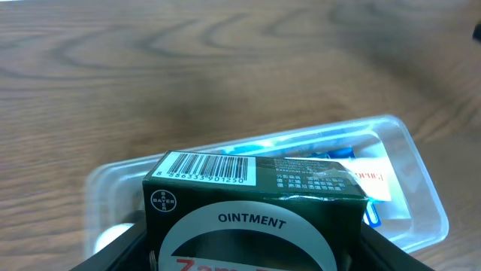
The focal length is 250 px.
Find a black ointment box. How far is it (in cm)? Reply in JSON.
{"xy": [248, 213], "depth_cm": 6.8}
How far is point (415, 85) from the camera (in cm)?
43.0
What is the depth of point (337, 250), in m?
0.07
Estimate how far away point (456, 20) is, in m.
0.51
